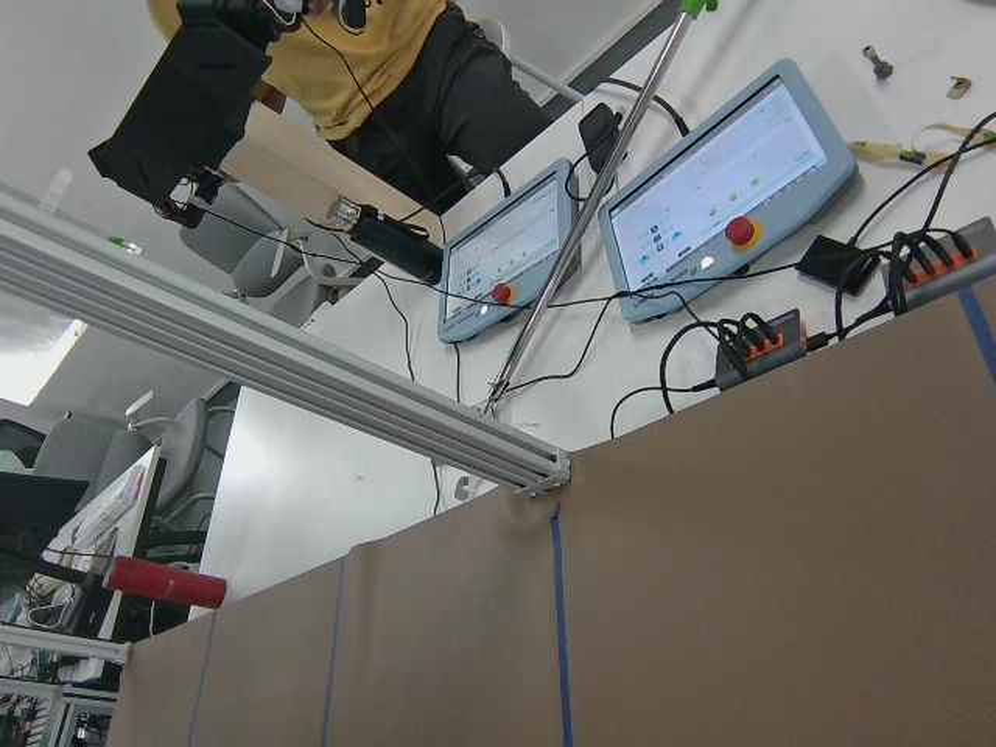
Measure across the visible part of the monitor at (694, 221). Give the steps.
True span: about 29.1 cm
Edge pixels: (617, 285), (825, 115)
Apparent span = sqrt((825 - 617)^2 + (285 - 115)^2) = 269 px
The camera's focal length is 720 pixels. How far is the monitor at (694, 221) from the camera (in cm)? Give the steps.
Depth = focal length * true span / apparent span = 720 * 29.1 / 269 = 77.9 cm
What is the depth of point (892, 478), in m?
0.500
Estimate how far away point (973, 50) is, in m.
0.691
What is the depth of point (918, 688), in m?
0.441
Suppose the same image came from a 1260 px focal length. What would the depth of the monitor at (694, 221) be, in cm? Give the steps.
Depth = focal length * true span / apparent span = 1260 * 29.1 / 269 = 136.3 cm
